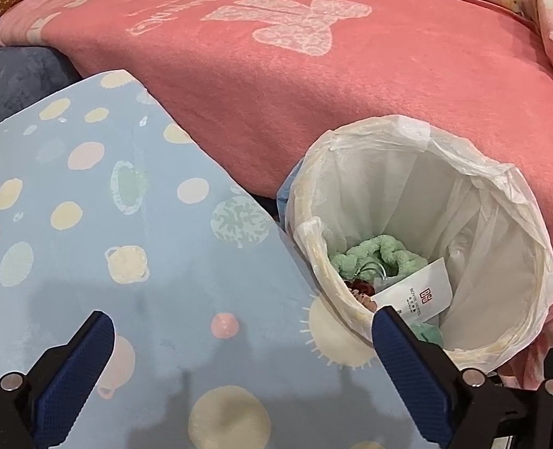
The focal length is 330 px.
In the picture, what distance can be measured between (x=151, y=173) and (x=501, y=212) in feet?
1.20

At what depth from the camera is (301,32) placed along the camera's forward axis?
0.40m

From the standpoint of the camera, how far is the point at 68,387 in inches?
2.77

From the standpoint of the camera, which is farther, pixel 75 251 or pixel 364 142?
pixel 364 142

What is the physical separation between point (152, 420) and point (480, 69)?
0.57 m

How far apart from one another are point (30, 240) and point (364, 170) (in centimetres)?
35.0

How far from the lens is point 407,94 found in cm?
33.0

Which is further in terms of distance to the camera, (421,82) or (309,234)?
(421,82)

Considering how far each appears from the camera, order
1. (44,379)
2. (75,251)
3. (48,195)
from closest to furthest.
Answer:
(44,379)
(75,251)
(48,195)

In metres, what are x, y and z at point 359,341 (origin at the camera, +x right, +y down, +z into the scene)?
(0.059, 0.081, 0.216)

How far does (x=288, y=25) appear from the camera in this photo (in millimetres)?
421

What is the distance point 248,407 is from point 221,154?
390mm

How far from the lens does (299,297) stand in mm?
235

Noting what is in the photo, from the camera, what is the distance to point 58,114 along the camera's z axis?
0.36 meters

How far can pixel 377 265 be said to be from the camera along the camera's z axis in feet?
1.42

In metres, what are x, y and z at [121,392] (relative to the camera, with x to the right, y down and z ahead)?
(-0.101, 0.116, 0.185)

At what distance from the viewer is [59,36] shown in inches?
19.65

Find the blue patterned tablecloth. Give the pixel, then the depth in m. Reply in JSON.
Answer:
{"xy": [25, 243], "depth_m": 0.243}
